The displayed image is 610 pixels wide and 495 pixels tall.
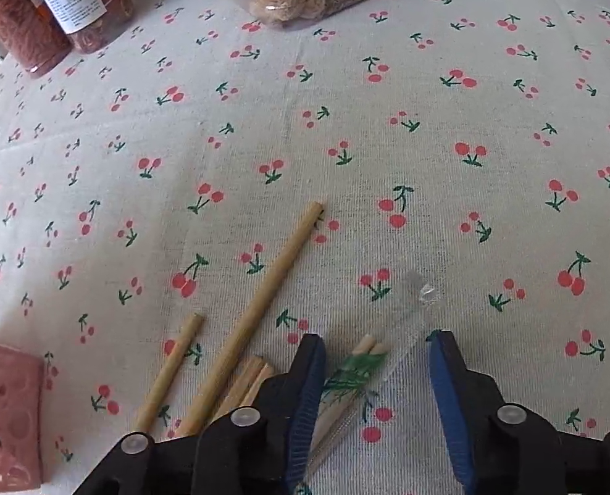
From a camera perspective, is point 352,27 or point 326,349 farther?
point 352,27

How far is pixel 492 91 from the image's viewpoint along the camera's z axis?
0.504 feet

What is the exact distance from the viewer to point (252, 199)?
6.12 inches

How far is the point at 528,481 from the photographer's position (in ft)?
0.167

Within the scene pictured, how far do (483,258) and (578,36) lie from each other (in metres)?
0.167

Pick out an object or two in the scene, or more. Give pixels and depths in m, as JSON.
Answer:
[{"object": "cherry-print tablecloth", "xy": [439, 123], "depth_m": 0.152}]

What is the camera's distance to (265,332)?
13.4 centimetres

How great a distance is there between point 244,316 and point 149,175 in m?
0.088

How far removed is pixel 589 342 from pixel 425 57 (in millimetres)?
152

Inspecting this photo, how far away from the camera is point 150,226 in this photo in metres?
0.161

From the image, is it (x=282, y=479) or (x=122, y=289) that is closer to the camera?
(x=282, y=479)

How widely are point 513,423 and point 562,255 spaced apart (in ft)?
0.276

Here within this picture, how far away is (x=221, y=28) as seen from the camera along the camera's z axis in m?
0.204

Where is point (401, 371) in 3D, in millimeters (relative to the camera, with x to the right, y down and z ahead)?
(31, 42, 120)

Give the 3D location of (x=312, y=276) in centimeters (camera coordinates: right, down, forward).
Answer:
(0.3, 1.0, 13.8)

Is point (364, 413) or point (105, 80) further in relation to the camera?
point (105, 80)

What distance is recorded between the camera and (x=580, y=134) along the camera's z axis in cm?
13.7

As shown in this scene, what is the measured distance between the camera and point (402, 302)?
128 millimetres
